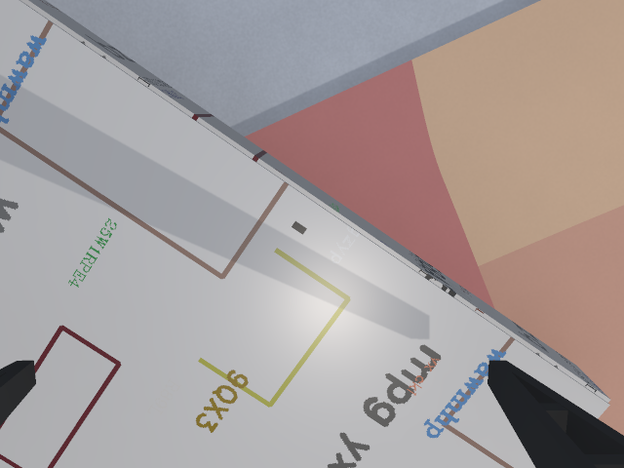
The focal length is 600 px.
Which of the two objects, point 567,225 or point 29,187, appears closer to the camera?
point 29,187

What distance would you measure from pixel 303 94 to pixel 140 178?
0.047m

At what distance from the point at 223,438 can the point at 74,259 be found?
5.6cm

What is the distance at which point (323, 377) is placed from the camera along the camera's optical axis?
14.3cm

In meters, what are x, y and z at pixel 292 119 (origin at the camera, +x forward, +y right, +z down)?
(0.152, -0.005, -0.029)

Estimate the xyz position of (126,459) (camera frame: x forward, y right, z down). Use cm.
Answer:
(14.9, -4.6, 5.6)

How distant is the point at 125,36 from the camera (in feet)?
0.495

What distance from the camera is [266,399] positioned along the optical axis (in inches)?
5.70

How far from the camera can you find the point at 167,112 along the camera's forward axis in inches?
5.19

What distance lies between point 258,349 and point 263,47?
75mm

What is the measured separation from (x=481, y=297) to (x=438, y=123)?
0.155ft

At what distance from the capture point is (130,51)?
15.2cm

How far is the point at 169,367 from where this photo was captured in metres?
0.144

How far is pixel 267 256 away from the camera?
138 millimetres

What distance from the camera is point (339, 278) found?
0.454 feet
